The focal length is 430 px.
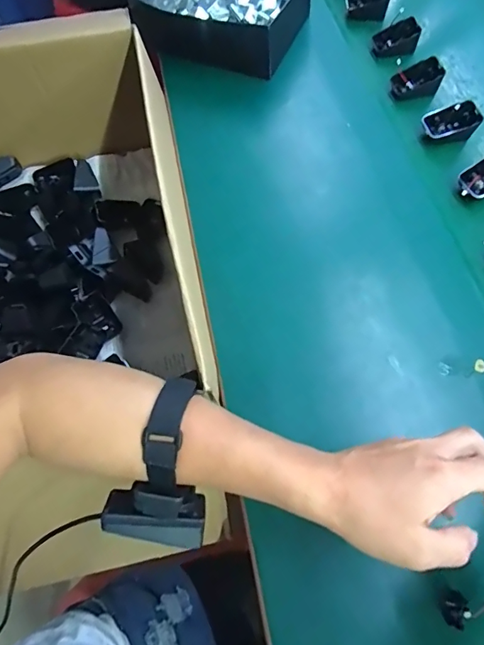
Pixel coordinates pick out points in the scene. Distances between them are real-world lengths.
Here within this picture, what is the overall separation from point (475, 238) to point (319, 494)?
39.1 centimetres

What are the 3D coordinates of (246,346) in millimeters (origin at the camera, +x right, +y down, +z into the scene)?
(5, 25, 477)

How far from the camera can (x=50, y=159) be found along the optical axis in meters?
0.700

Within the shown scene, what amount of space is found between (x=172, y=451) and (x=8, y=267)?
1.404 feet

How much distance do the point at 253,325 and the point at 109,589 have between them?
360 mm

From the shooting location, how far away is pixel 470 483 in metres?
0.286

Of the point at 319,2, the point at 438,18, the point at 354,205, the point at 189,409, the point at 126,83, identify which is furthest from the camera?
the point at 438,18

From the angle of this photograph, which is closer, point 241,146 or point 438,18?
point 241,146

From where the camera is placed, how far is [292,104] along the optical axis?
588mm

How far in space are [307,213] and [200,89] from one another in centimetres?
26.4

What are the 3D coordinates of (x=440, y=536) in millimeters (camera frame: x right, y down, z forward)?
(124, 131, 280)

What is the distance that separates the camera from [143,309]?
0.634 meters

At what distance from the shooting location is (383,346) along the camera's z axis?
45.7cm

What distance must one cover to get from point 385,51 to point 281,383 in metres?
0.555

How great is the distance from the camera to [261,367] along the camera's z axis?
0.466m

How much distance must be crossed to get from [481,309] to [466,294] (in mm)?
23

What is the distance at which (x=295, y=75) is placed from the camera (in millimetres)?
620

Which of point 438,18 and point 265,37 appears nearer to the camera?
point 265,37

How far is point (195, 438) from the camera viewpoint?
300 mm

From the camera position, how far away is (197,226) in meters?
0.538

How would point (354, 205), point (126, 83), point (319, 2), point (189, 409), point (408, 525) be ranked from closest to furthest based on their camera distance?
1. point (408, 525)
2. point (189, 409)
3. point (354, 205)
4. point (126, 83)
5. point (319, 2)

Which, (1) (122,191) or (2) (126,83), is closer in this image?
(2) (126,83)

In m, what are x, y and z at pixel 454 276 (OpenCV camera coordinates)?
(0.247, -0.055, 0.486)
